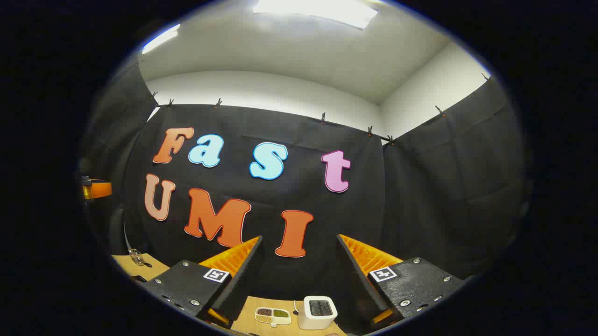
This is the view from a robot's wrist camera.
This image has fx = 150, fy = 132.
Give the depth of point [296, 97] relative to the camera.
The depth is 185.9 cm.
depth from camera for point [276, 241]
I'd estimate 72.3 cm.
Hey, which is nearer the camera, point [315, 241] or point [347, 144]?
Point [315, 241] is the nearer one.
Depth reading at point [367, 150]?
Close to 105.9 cm.
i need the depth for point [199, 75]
It's roughly 160.2 cm from the lens.
